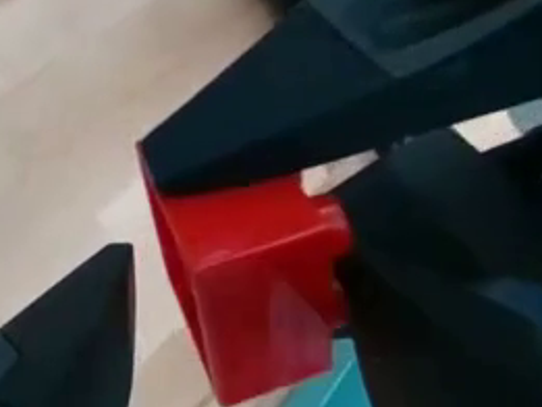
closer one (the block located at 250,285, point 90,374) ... Point 90,374.
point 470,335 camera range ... 3.1 inches.
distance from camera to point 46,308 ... 3.1 inches.
